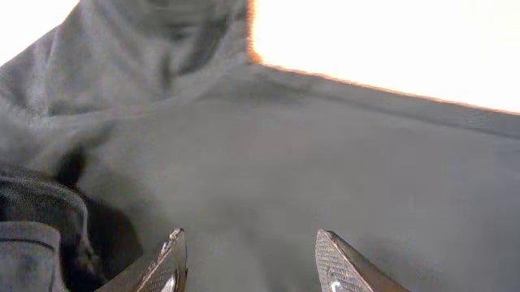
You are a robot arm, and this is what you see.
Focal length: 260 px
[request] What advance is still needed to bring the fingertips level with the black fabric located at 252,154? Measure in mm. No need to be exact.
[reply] 68 millimeters
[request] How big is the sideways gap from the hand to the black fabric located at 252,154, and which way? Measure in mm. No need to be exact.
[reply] Left: 3 millimeters
